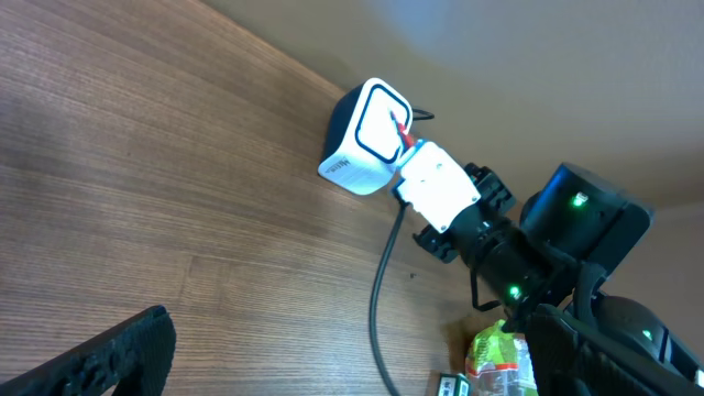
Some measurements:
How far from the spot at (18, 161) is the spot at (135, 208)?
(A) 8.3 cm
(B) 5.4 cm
A
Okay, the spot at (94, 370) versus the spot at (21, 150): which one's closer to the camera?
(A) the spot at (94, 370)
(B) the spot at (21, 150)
A
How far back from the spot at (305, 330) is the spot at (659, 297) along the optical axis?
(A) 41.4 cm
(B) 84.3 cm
A
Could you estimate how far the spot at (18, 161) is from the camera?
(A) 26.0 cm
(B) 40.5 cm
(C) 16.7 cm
A
